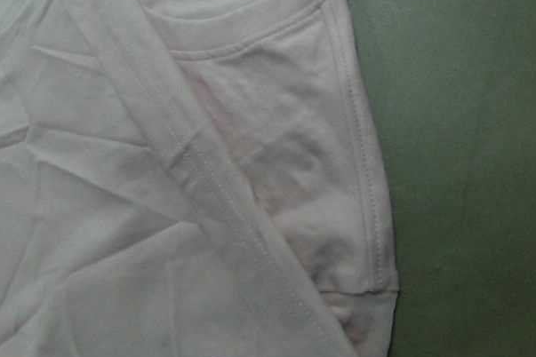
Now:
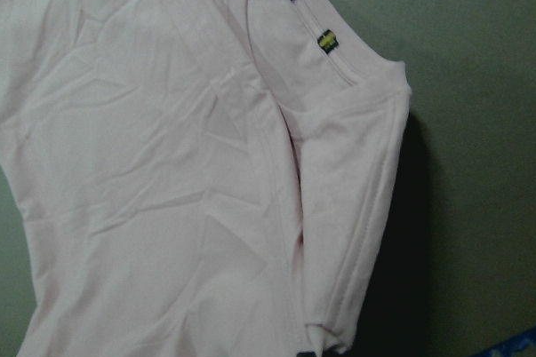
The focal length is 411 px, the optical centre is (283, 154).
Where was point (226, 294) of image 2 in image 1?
out of view
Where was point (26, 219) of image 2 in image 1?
out of view
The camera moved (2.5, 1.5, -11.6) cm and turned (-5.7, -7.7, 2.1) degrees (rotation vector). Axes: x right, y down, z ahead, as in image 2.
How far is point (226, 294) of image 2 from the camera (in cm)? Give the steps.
Same point in image 1: out of view, so can't triangulate
Depth ~ 28.0 cm
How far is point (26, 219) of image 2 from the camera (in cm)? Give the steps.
Same point in image 1: out of view, so can't triangulate
Depth ~ 39.3 cm
